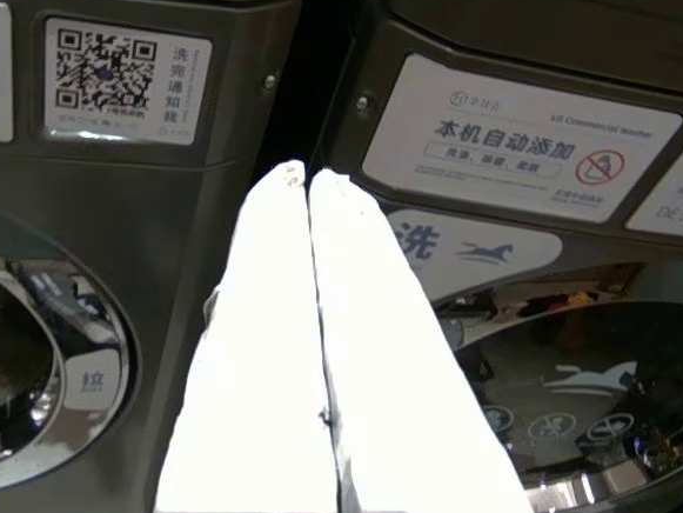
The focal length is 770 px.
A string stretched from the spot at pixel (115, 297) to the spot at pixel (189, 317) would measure three inches.
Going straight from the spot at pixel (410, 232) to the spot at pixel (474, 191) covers two inches.
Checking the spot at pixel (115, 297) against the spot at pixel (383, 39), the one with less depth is the spot at pixel (383, 39).
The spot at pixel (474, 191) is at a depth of twenty-three inches.
